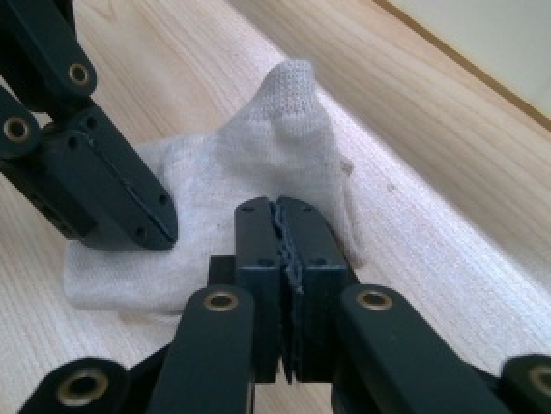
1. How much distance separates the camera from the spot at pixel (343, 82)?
Approx. 0.161 metres.
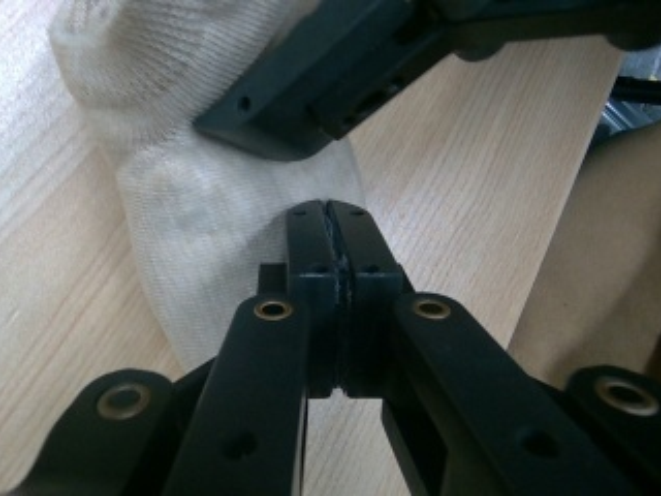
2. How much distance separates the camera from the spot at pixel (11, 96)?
Approx. 0.098 metres.
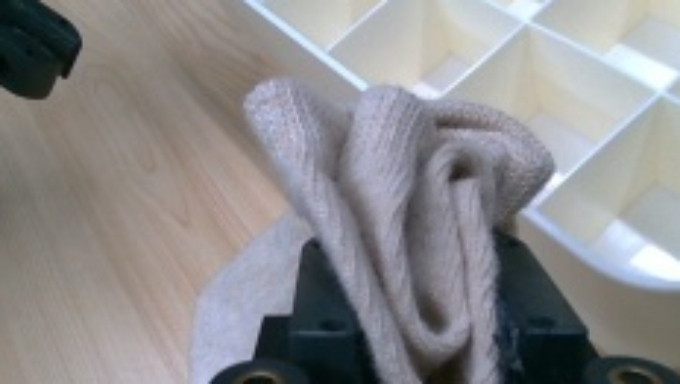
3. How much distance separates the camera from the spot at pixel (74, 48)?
Approx. 0.269 metres.
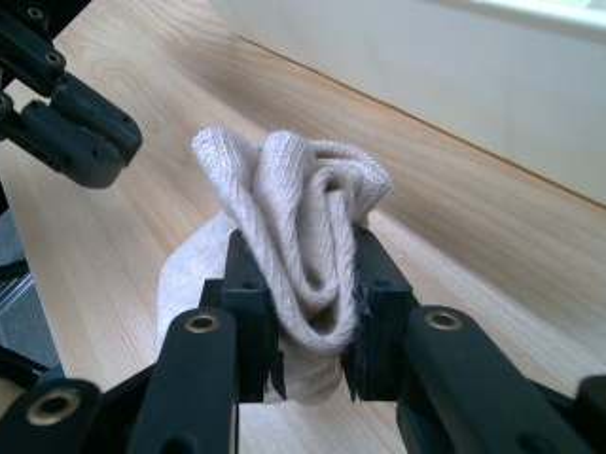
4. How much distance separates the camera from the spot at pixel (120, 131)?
Approx. 0.165 metres.
